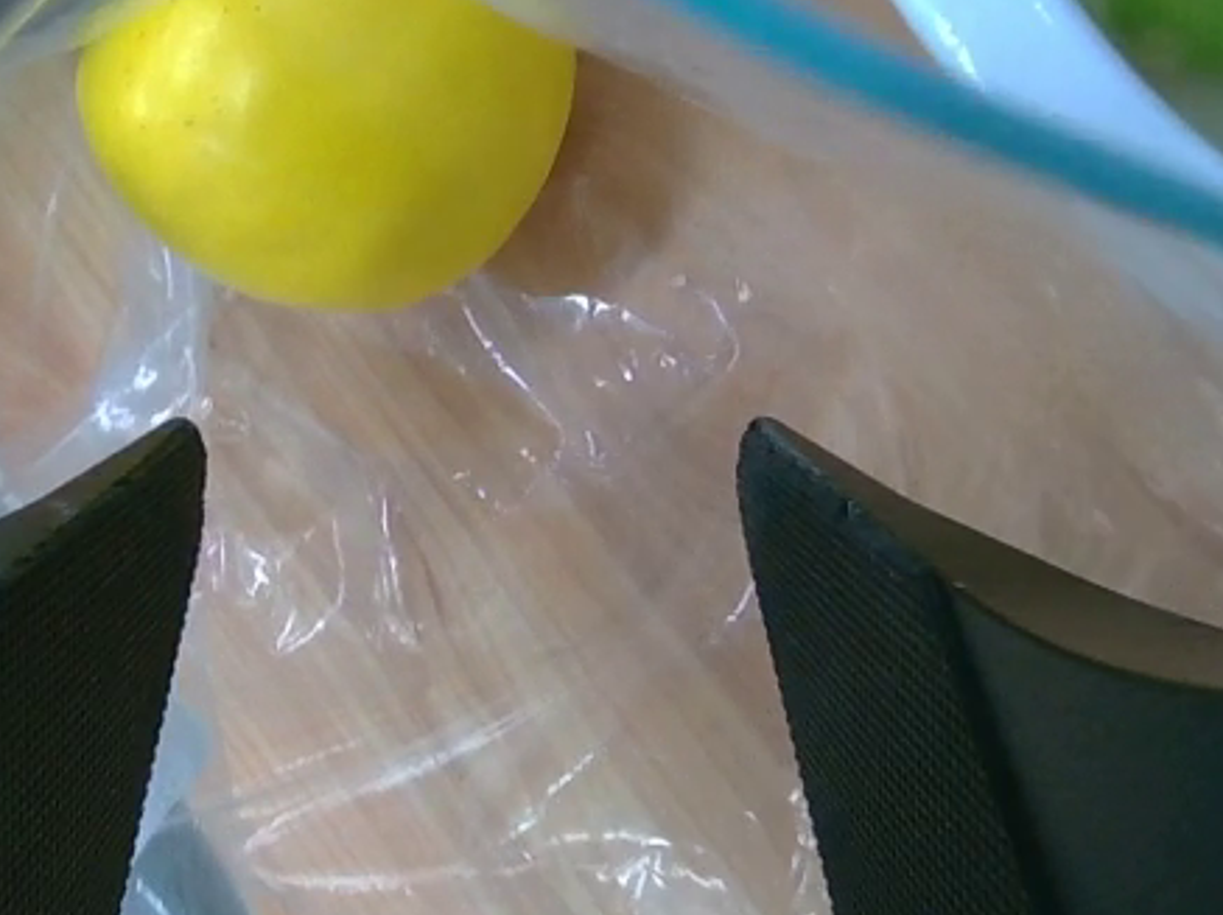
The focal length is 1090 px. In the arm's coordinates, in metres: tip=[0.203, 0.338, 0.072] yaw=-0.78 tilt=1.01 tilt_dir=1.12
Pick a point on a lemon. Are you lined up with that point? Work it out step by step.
Lemon: pixel (328, 124)
Going straight down, the gripper lands at: (625, 439)
Offset right in the image ≈ -0.017 m
Offset up in the image ≈ 0.047 m
Image right, in the arm's axes = (cos(yaw), sin(yaw)) = (cos(-0.78), sin(-0.78)) = (0.711, -0.703)
Image up, in the arm's axes = (-sin(yaw), cos(yaw)) = (0.703, 0.711)
Move = offset right · image right + offset up · image up = -0.017 · (0.711, -0.703) + 0.047 · (0.703, 0.711) = (0.021, 0.045) m
New position = tip + move = (0.203, 0.338) + (0.021, 0.045) = (0.224, 0.383) m
Distance to move = √(0.021² + 0.045²) = 0.050 m
Lined up (within 0.02 m)? 0.050 ≥ 0.02, so no
